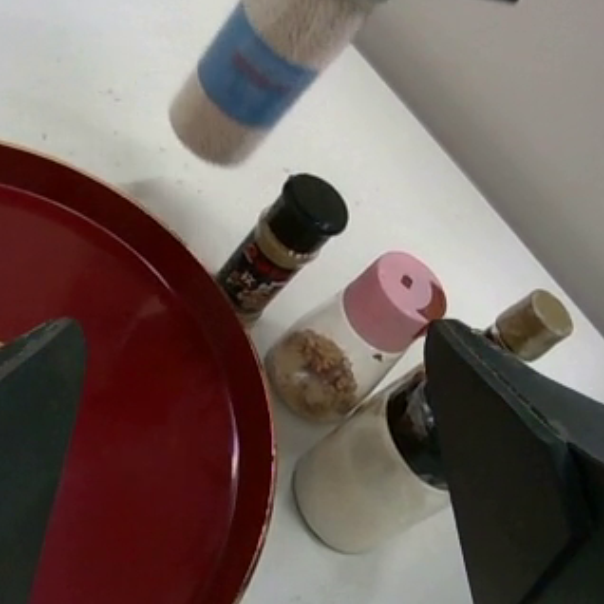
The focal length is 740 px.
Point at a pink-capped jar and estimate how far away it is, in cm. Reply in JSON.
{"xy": [340, 348], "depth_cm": 41.3}
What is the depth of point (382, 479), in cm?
35.9
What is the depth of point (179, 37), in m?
0.62
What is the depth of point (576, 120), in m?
0.71
